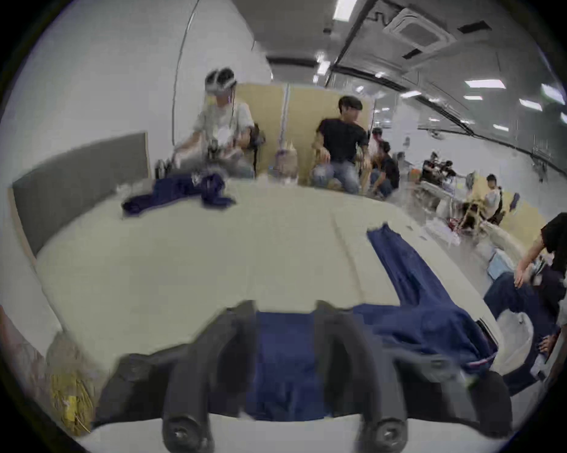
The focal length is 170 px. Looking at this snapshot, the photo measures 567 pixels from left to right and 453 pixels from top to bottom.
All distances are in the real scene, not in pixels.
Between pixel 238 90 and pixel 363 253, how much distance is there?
217.4 centimetres

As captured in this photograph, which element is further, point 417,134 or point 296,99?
point 417,134

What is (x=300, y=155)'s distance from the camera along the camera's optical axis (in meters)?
1.976

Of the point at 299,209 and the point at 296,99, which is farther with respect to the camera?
the point at 296,99

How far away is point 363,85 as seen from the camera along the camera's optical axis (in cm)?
504.8

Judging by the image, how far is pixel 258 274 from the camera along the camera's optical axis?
42.6cm

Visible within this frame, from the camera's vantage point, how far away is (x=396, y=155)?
589.0 centimetres

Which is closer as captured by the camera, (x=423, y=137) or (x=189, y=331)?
(x=189, y=331)

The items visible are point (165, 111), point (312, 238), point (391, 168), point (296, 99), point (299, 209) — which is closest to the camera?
point (312, 238)

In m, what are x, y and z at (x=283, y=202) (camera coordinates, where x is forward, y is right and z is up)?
(0.849, 0.002, 0.119)

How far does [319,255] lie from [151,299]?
0.478 m

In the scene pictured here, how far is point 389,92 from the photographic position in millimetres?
4981

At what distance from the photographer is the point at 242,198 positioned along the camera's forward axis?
0.844 meters

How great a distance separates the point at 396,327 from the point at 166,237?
705mm

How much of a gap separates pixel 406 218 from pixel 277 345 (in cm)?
106.2

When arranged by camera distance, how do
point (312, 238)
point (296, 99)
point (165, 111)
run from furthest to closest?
1. point (296, 99)
2. point (165, 111)
3. point (312, 238)

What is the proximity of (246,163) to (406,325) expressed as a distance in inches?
53.81

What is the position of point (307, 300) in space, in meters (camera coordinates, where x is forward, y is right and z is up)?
(0.370, 0.055, -0.170)

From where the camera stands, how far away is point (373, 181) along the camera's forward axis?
2693 millimetres

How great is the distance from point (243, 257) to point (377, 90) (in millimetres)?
8424

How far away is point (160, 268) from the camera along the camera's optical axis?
0.385 metres

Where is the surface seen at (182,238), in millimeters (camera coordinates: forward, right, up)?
(509, -336, -41)

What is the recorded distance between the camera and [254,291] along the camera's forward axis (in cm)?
37.7
